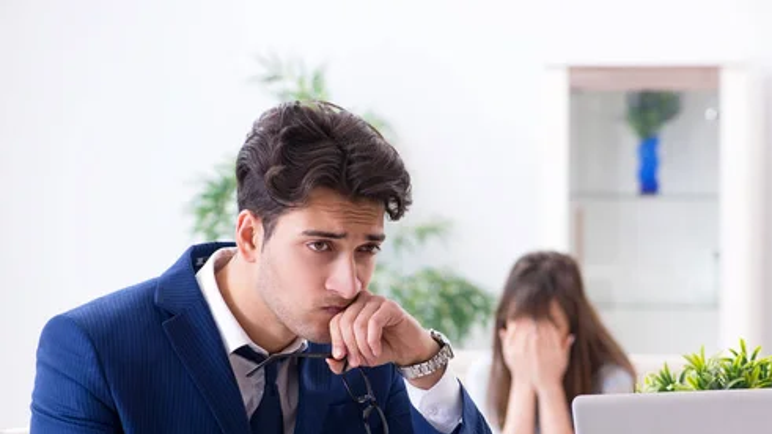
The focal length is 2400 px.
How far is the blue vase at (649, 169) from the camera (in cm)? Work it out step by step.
Edge pixels: (648, 136), (648, 195)
Actual size: about 17.9 cm
Size in pixels = 195 - 136 = 59 px
Depth = focal length * actual size / size in pixels = 2400 * 17.9 / 59 = 728.1 cm
